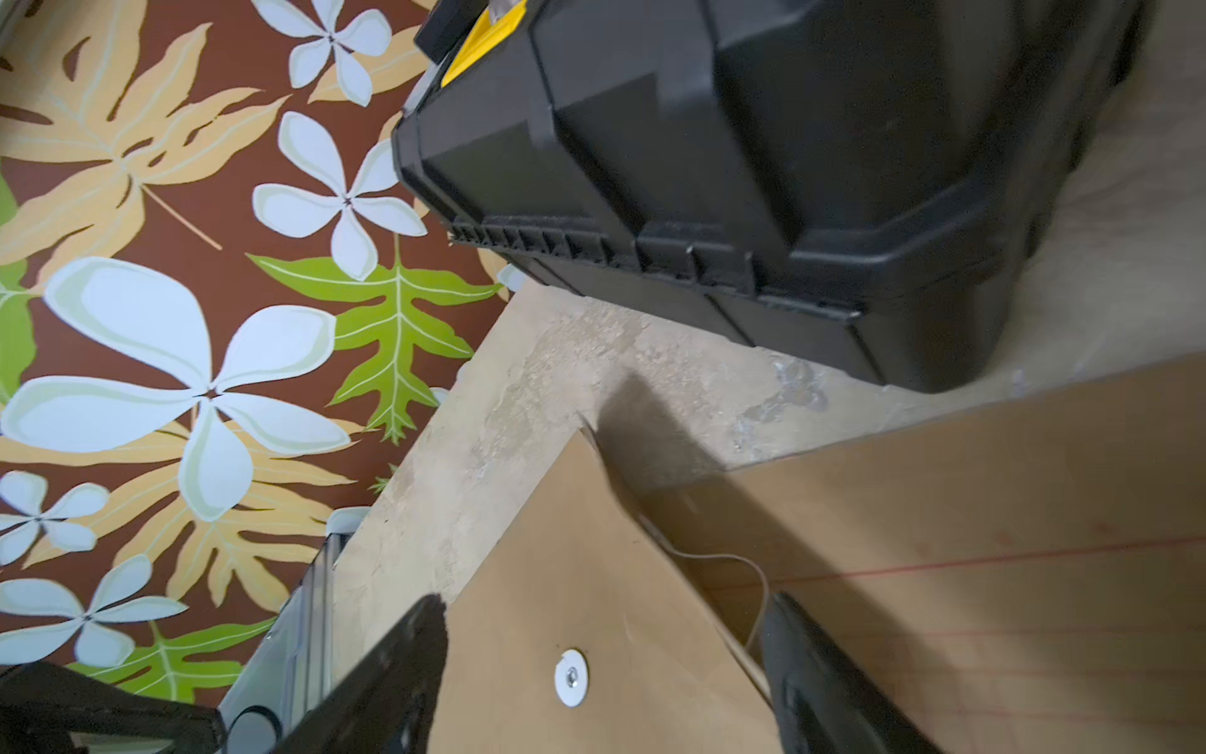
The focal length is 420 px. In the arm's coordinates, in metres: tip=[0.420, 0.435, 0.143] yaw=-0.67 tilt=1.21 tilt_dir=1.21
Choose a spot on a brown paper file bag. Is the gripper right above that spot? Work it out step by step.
Brown paper file bag: at (575, 585)
Where the gripper would land: (791, 661)
Offset right in the image ≈ -0.124 m
Offset up in the image ≈ 0.044 m
Image right, in the arm's axes = (cos(yaw), sin(yaw)) = (cos(-0.67), sin(-0.67)) = (0.784, -0.621)
Image up, in the arm's axes = (-sin(yaw), cos(yaw)) = (0.621, 0.784)
Move = offset right × image right + offset up × image up = -0.124 × (0.784, -0.621) + 0.044 × (0.621, 0.784) = (-0.070, 0.112) m
New position = tip + move = (0.420, 0.435) + (-0.070, 0.112) = (0.350, 0.547) m
Distance to move = √((-0.070)² + 0.112²) = 0.132 m
Lined up (within 0.02 m)? 0.132 ≥ 0.02, so no
